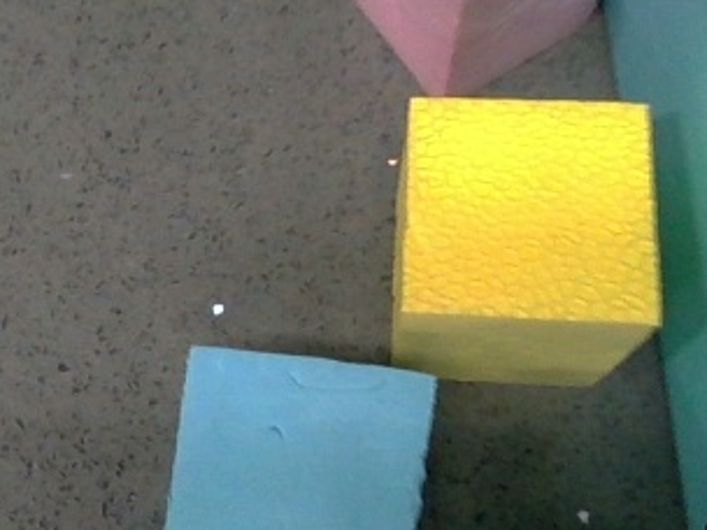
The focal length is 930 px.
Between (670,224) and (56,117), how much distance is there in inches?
7.68

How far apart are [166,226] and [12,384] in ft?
0.23

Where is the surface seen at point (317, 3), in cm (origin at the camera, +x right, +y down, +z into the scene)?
(-1.3, -8.9, 32.5)

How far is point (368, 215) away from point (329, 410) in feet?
0.30

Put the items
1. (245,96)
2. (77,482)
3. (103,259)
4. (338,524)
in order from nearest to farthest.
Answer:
(338,524) → (77,482) → (103,259) → (245,96)

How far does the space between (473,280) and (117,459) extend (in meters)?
0.12

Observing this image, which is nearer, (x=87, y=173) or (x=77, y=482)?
(x=77, y=482)

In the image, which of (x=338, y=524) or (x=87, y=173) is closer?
(x=338, y=524)

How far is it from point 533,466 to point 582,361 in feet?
0.12

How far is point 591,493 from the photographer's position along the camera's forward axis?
10.45 inches

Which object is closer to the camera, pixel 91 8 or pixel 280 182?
pixel 280 182

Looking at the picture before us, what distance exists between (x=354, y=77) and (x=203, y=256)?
0.259ft

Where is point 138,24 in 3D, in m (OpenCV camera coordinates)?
(-0.076, -0.084, 0.323)

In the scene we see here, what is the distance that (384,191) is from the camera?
298 mm

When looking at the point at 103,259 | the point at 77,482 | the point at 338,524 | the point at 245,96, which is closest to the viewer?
the point at 338,524

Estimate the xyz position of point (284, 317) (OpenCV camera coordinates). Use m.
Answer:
(-0.021, 0.016, 0.284)

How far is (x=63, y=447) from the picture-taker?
0.27 m

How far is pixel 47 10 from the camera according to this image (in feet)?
1.07

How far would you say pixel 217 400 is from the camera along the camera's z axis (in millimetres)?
218

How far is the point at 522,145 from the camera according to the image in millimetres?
233

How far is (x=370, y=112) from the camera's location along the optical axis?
12.15 inches

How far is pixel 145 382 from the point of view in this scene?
10.87 inches

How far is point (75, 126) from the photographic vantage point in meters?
0.31
